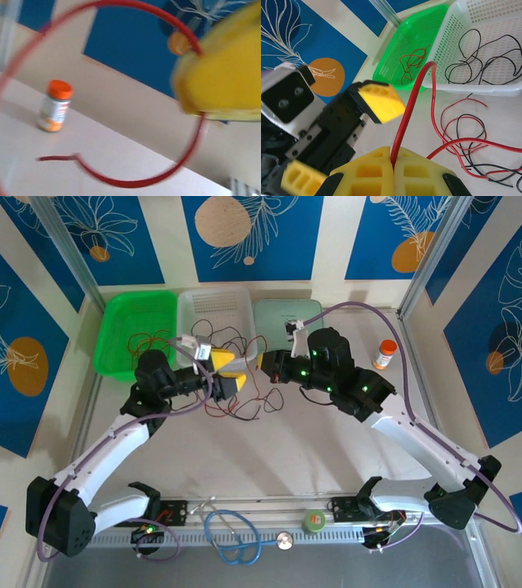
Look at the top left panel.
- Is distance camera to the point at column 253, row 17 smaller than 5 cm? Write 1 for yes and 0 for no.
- 0
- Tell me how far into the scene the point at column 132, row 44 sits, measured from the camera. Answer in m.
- Approximately 0.757 m.
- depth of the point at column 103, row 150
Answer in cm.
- Approximately 68.3 cm.
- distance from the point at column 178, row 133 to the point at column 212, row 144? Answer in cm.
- Approximately 9.0 cm.
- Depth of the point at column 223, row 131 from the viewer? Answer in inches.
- Approximately 29.9 in.
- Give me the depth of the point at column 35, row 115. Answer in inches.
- Approximately 27.5 in.
